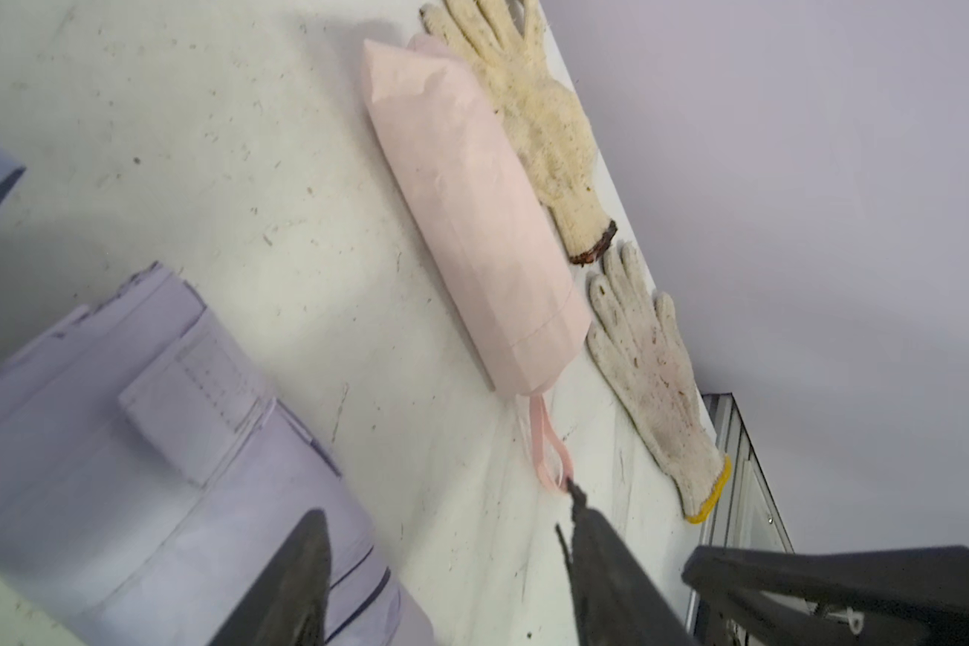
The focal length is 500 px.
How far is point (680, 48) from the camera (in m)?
0.441
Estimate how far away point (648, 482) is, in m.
0.383
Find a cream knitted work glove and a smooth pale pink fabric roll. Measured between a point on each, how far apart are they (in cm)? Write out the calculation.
Cream knitted work glove: at (539, 110), depth ≈ 35.7 cm
Smooth pale pink fabric roll: at (470, 197), depth ≈ 23.2 cm
Offset across the image ≈ 8.8 cm
Depth offset = 35.7 - 23.2 = 12.5 cm
Distance = sqrt(offset across the image^2 + depth offset^2) = sqrt(8.8^2 + 12.5^2) = 15.3 cm
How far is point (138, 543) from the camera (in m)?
0.115
